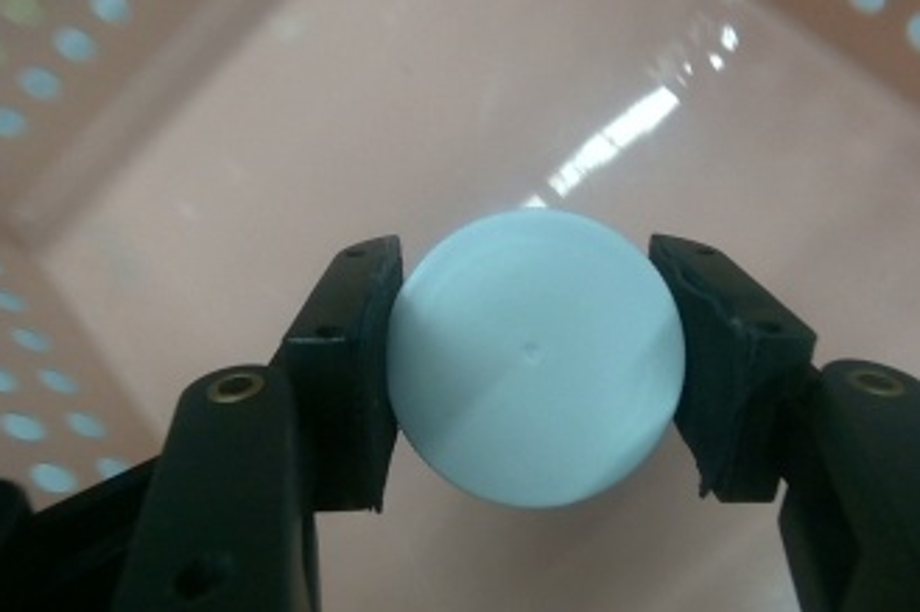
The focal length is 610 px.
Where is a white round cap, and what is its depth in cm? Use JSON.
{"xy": [538, 345], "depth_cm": 7.5}
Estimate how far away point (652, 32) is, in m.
0.152
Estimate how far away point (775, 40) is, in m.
0.144
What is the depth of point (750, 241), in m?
0.140
